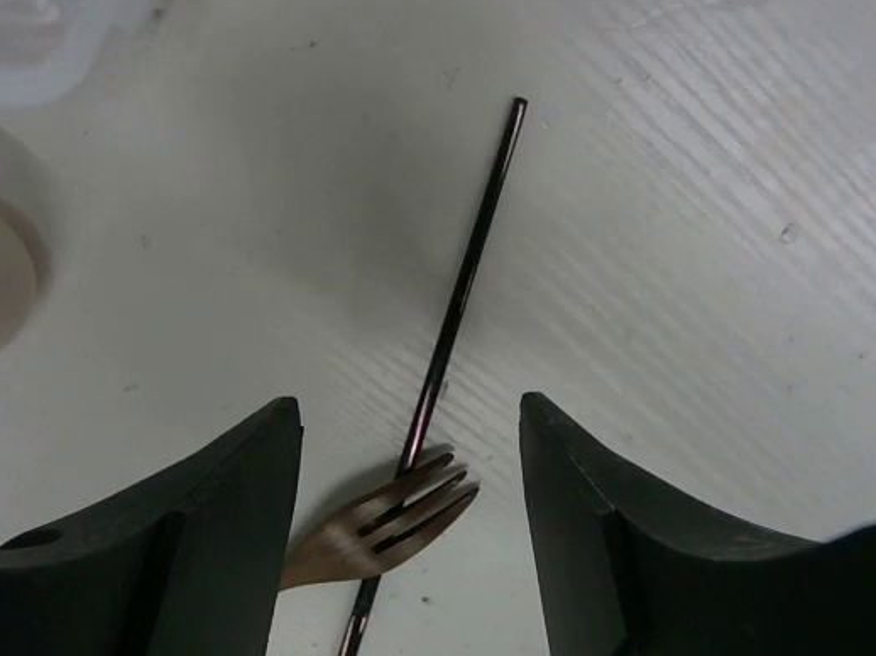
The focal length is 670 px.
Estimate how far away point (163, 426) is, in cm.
19.8
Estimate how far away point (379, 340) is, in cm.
18.1
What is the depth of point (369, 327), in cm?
18.0
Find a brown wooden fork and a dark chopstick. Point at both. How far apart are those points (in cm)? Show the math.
Brown wooden fork: at (367, 538), depth ≈ 19.5 cm
Dark chopstick: at (450, 327), depth ≈ 17.6 cm
Offset across the image ≈ 6.6 cm
Depth offset = 19.5 - 17.6 = 1.9 cm
Total distance = √(offset across the image² + depth offset²) = √(6.6² + 1.9²) = 6.9 cm
